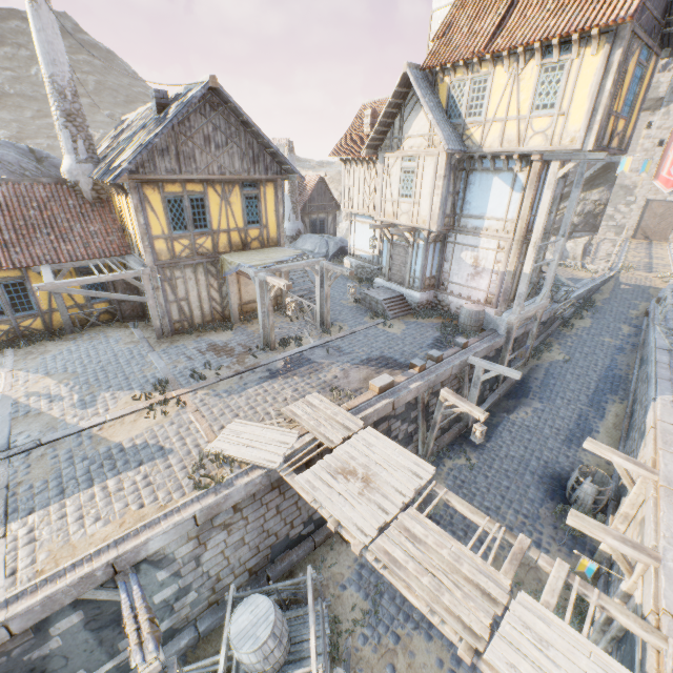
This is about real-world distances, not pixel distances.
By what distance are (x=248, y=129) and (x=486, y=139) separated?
29.2ft

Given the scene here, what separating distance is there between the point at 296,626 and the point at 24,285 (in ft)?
48.4

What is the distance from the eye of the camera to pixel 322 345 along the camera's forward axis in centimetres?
1342

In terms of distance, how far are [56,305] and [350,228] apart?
1597 centimetres

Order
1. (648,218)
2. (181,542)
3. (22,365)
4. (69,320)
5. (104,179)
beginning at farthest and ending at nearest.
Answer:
(648,218)
(69,320)
(22,365)
(104,179)
(181,542)

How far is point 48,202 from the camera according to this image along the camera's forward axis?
1346cm

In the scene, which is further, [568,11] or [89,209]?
[89,209]

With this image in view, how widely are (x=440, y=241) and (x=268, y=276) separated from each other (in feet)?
28.5

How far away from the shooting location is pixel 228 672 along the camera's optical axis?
712 centimetres

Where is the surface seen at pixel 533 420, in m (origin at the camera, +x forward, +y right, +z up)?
(14.16, 8.30, -3.52)

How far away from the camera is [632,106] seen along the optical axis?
1125 cm

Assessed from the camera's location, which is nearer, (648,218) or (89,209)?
(89,209)

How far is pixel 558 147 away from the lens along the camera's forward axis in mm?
10875

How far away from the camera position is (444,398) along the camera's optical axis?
1068 cm

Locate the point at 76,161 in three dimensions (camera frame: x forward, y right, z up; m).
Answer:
(13.62, -10.53, 7.09)

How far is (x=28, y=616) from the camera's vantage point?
17.5 ft

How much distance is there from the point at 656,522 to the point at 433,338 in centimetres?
858

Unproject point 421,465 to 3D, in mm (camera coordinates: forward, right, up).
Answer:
(7707, 1939, -2950)

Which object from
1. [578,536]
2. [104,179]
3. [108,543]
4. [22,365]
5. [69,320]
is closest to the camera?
[108,543]

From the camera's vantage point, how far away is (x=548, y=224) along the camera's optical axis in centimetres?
1445

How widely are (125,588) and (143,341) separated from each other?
9667mm

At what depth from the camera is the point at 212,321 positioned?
14.9 meters

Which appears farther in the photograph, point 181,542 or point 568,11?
point 568,11
